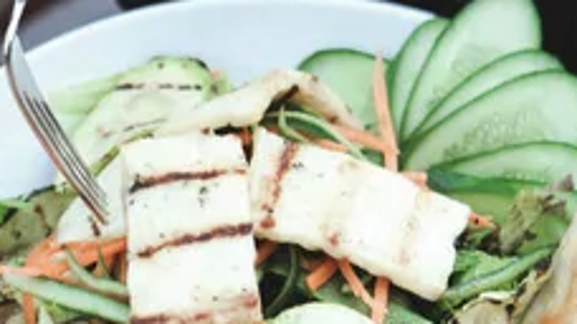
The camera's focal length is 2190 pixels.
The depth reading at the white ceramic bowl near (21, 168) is 63.6 cm.
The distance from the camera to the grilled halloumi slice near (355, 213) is 55.3 cm.
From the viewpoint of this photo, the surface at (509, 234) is 58.8 cm away.
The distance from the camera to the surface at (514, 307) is 56.6 cm.
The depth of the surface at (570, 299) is 54.8 cm.
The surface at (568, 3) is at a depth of 73.9 cm.
